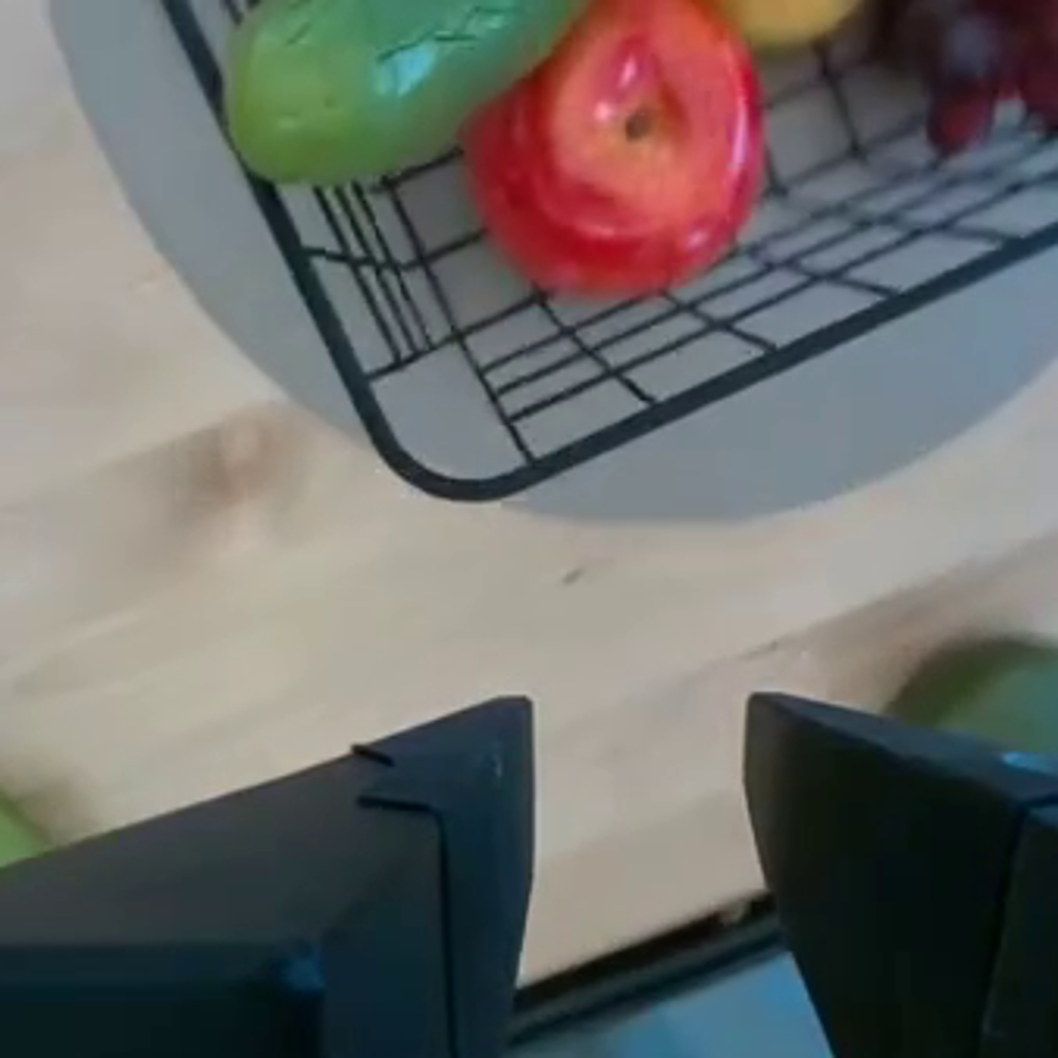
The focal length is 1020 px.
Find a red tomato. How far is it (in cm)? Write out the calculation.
Position in the image: (615, 154)
Opposite edges: (464, 148), (762, 148)
Apparent size = 762 - 464 = 298 px
True size ≈ 7.7 cm
Depth = focal length · true size / apparent size = 1020 · 7.7 / 298 = 26.4 cm
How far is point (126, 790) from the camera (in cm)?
34.5
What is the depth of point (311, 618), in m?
0.34
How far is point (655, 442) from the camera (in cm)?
34.1
